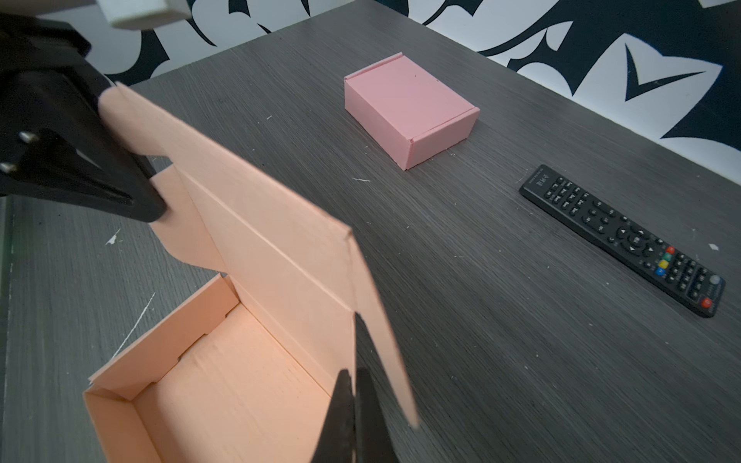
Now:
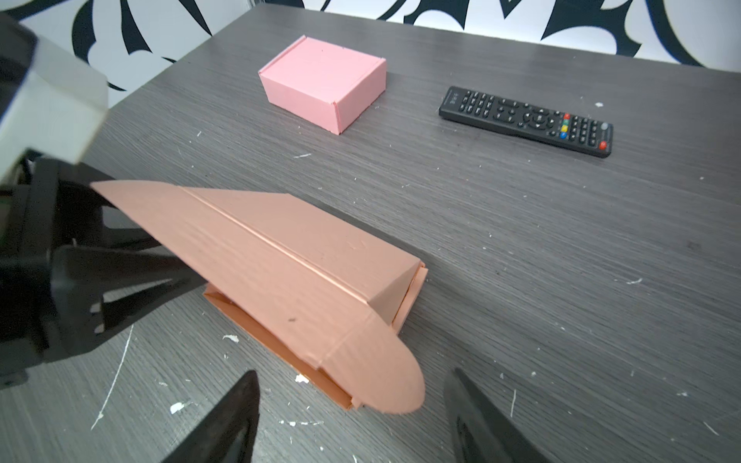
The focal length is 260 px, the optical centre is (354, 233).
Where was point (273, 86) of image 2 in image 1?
[354, 96]
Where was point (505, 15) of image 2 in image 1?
[627, 98]
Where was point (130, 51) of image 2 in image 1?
[231, 10]
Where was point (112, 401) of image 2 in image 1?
hidden
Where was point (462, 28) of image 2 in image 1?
[571, 95]
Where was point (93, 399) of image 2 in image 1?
[99, 352]
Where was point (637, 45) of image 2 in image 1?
out of view
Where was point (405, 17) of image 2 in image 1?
[511, 61]
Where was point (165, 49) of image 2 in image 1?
[263, 17]
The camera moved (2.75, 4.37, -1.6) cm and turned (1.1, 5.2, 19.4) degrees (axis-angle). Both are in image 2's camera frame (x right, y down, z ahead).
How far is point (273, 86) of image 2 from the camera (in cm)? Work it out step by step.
Same point in image 1: (354, 96)
Lens distortion: small, but non-square pixels can throw off triangulation
Depth ≈ 37.0 cm
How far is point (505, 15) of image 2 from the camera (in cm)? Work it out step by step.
Same point in image 1: (627, 98)
Lens distortion: small, but non-square pixels can throw off triangulation
Depth ≈ 41.4 cm
